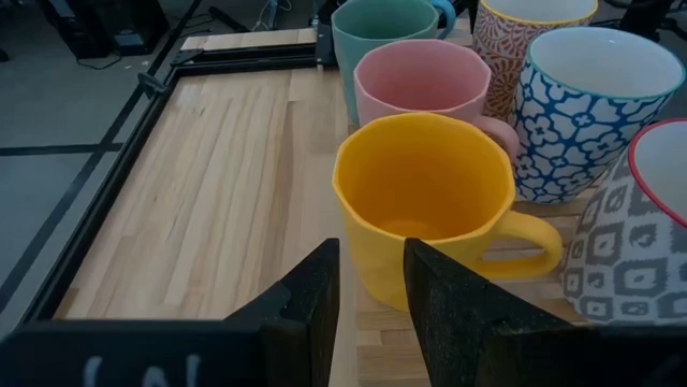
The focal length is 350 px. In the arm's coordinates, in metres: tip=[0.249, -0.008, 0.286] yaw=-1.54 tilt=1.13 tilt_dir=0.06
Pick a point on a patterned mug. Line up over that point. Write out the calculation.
Patterned mug: at (624, 277)
Where the gripper would land: below the image
Offset right in the image: about 0.122 m
Offset up in the image: about 0.026 m
Image right, in the arm's axes = (cos(yaw), sin(yaw)) = (cos(-1.54), sin(-1.54)) = (0.031, -1.000)
Image up, in the arm's axes = (-sin(yaw), cos(yaw)) = (1.000, 0.031)
Move = offset right * image right + offset up * image up = 0.122 * (0.031, -1.000) + 0.026 * (1.000, 0.031) = (0.030, -0.121) m
Goal = tip + move = (0.249, -0.008) + (0.030, -0.121) = (0.279, -0.129) m
Distance to move = sqrt(0.030^2 + (-0.121)^2) = 0.125 m
Lined up to begin with (within 0.02 m)? 0.125 >= 0.02, so no
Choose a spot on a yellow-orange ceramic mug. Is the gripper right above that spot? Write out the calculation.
Yellow-orange ceramic mug: at (423, 177)
Where the gripper would land: below the image
Offset right in the image: about 0.035 m
Offset up in the image: about 0.101 m
Image right, in the arm's axes = (cos(yaw), sin(yaw)) = (cos(-1.54), sin(-1.54)) = (0.031, -1.000)
Image up, in the arm's axes = (-sin(yaw), cos(yaw)) = (1.000, 0.031)
Move = offset right * image right + offset up * image up = 0.035 * (0.031, -1.000) + 0.101 * (1.000, 0.031) = (0.102, -0.032) m
Goal = tip + move = (0.249, -0.008) + (0.102, -0.032) = (0.351, -0.040) m
Distance to move = sqrt(0.102^2 + (-0.032)^2) = 0.107 m
Lined up (within 0.02 m)? 0.107 >= 0.02, so no
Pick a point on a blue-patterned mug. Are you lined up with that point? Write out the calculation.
Blue-patterned mug: at (599, 81)
Where the gripper would land: below the image
Offset right in the image: about 0.157 m
Offset up in the image: about 0.150 m
Image right, in the arm's axes = (cos(yaw), sin(yaw)) = (cos(-1.54), sin(-1.54)) = (0.031, -1.000)
Image up, in the arm's axes = (-sin(yaw), cos(yaw)) = (1.000, 0.031)
Move = offset right * image right + offset up * image up = 0.157 * (0.031, -1.000) + 0.150 * (1.000, 0.031) = (0.155, -0.152) m
Goal = tip + move = (0.249, -0.008) + (0.155, -0.152) = (0.404, -0.160) m
Distance to move = sqrt(0.155^2 + (-0.152)^2) = 0.217 m
Lined up (within 0.02 m)? 0.217 >= 0.02, so no
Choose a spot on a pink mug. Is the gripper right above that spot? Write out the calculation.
Pink mug: at (419, 74)
Where the gripper would land: below the image
Offset right in the image: about 0.043 m
Offset up in the image: about 0.184 m
Image right, in the arm's axes = (cos(yaw), sin(yaw)) = (cos(-1.54), sin(-1.54)) = (0.031, -1.000)
Image up, in the arm's axes = (-sin(yaw), cos(yaw)) = (1.000, 0.031)
Move = offset right * image right + offset up * image up = 0.043 * (0.031, -1.000) + 0.184 * (1.000, 0.031) = (0.185, -0.037) m
Goal = tip + move = (0.249, -0.008) + (0.185, -0.037) = (0.434, -0.045) m
Distance to move = sqrt(0.185^2 + (-0.037)^2) = 0.189 m
Lined up (within 0.02 m)? 0.189 >= 0.02, so no
